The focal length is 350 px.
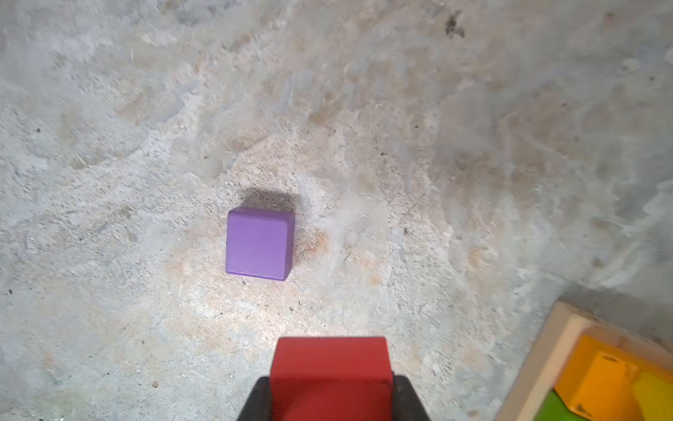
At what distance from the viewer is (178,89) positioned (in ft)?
0.574

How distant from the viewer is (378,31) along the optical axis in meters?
0.160

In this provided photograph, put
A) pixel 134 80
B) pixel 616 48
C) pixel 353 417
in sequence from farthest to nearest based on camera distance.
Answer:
pixel 134 80 > pixel 616 48 > pixel 353 417

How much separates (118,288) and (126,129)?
0.271 ft

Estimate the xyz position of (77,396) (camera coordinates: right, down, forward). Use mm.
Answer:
(-155, 104, 214)

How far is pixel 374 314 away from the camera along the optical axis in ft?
0.605

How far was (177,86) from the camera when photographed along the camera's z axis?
17.5 centimetres

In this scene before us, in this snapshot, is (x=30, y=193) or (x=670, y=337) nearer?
(x=670, y=337)

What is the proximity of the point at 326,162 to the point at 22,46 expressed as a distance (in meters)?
0.169

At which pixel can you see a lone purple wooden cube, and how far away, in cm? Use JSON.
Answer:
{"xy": [259, 243], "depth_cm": 16.8}

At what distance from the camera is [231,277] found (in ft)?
0.622

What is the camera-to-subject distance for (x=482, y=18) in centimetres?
15.5

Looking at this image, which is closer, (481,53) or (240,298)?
(481,53)

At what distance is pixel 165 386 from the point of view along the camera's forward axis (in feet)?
0.675

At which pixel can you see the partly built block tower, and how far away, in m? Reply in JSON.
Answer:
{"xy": [611, 407], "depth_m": 0.149}

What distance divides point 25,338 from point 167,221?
117 millimetres

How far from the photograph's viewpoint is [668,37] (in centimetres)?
14.9

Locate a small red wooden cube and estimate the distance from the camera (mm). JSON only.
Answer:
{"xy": [331, 364], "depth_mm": 92}

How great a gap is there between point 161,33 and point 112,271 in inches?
4.81

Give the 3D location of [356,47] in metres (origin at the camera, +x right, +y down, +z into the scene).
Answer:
(0.009, -0.071, 0.163)
